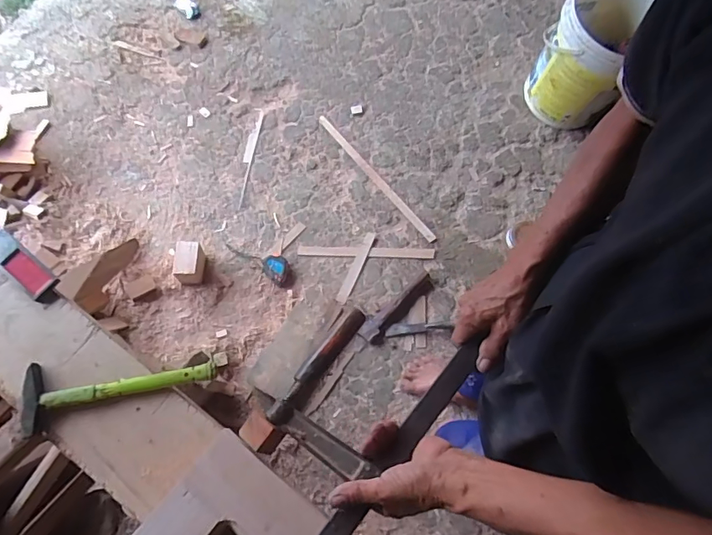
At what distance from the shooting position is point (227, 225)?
143.2 cm

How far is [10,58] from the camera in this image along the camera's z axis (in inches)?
61.14

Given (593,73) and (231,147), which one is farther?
(231,147)

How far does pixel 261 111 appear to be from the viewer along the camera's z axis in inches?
61.58

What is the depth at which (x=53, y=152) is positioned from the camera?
1.463 metres

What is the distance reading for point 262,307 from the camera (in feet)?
4.466

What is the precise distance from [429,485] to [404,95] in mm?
1380

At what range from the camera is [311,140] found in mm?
1539

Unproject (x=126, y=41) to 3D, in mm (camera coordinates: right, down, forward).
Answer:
(-775, -764, 1604)

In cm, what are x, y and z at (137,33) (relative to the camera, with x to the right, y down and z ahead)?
(-74.2, -79.6, 161.2)

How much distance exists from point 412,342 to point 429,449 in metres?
0.845

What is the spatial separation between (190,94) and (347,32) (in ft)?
1.938

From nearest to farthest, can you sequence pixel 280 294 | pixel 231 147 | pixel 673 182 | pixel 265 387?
pixel 673 182 < pixel 265 387 < pixel 280 294 < pixel 231 147

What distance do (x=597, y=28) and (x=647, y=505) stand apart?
62.43 inches

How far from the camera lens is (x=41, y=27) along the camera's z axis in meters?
1.595

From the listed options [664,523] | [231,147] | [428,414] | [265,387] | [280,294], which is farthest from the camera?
[231,147]

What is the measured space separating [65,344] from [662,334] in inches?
26.34

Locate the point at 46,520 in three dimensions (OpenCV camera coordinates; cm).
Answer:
(-48.8, 39.8, 74.8)

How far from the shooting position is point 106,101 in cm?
154.1

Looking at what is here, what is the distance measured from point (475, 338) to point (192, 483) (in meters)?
0.357

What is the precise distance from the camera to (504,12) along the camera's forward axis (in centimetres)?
173.3

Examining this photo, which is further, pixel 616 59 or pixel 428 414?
pixel 616 59

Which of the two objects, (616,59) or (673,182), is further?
(616,59)
